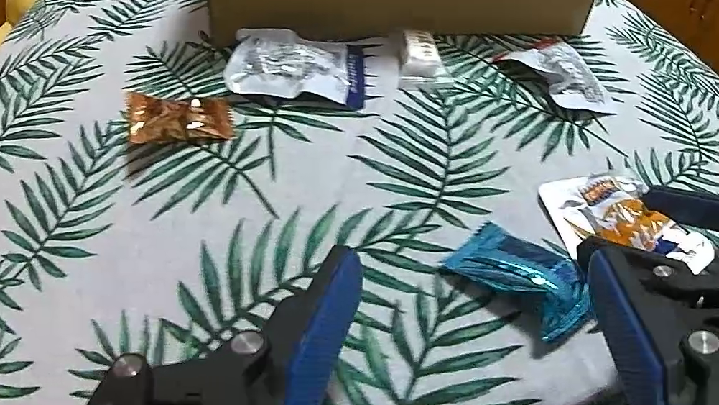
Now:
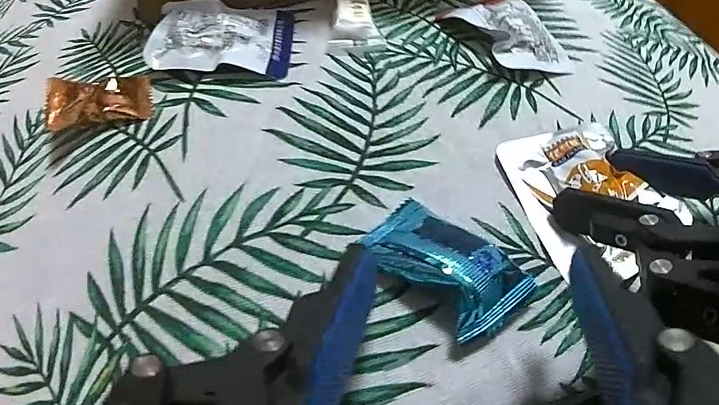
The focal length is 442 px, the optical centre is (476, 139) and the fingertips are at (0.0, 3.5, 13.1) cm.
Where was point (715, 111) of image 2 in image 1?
out of view
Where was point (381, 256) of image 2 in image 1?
[474, 269]
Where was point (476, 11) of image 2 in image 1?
[531, 54]
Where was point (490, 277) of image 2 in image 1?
[570, 286]
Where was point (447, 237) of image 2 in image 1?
[529, 253]
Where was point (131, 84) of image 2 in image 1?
[210, 104]
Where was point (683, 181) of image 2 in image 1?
[709, 216]
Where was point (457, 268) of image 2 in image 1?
[545, 278]
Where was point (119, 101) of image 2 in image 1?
[203, 120]
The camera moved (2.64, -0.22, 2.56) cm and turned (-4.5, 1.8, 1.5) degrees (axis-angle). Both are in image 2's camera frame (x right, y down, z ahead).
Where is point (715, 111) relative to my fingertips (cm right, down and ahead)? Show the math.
Match in image 1: out of view, so can't triangulate
Depth by eye ≈ 28.2 cm
Right of the camera ≈ 17.1 cm
Down from the camera ≈ -2.0 cm
Offset = (right, down, depth) - fingertips = (17.1, -2.0, 28.2) - (0.0, 3.5, 13.1) = (17.1, -5.5, 15.1) cm
Between the fingers? no
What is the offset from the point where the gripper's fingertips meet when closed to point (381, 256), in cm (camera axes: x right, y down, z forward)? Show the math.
Match in image 1: (474, 269)
Lens distortion: small
Without the rotation = (474, 269) rotated by (4.5, -1.8, -1.5) degrees = (463, 232)
Disparity in x = 463 - 381 = 82 px
Pixels from centre = 463 - 476 = -13 px
Depth = (focal length · move right - pixels from centre · move ahead) / disparity = (442 · 2.64 - (-13) · 2.56) / 82 = (1166.88 - (-33.28)) / 82 = 1200.16 / 82 = 14.6 cm
Right of the camera ≈ -3.3 cm
Down from the camera ≈ 4.0 cm
Offset = (right, down, depth) - fingertips = (-3.3, 4.0, 14.6) - (0.0, 3.5, 13.1) = (-3.3, 0.5, 1.5) cm
Between the fingers? maybe
